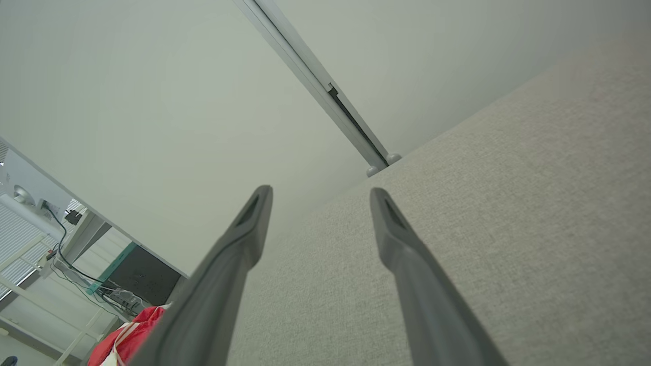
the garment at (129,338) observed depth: 460 mm
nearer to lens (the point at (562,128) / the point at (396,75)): the point at (562,128)
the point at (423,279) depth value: 66 mm
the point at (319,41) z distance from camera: 569 mm
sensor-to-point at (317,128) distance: 683 mm
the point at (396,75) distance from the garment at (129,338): 795 mm
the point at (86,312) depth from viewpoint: 2322 mm
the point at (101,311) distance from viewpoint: 2384 mm
